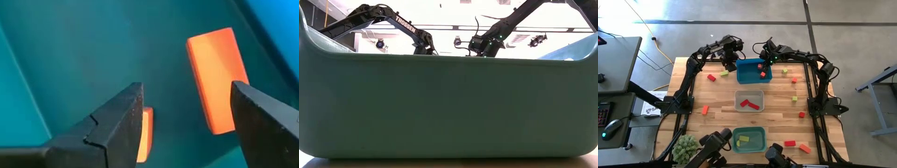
Looking down the gripper's axis, how far ahead of the tips is the orange bar seen at (215,76)?
Answer: 4.5 centimeters
How far is the blue bin seen at (47,23) from the end of the gripper fingers?
Answer: 14.3 centimeters
can u tell if the orange bar seen at (215,76) is left or right of gripper
Answer: Right
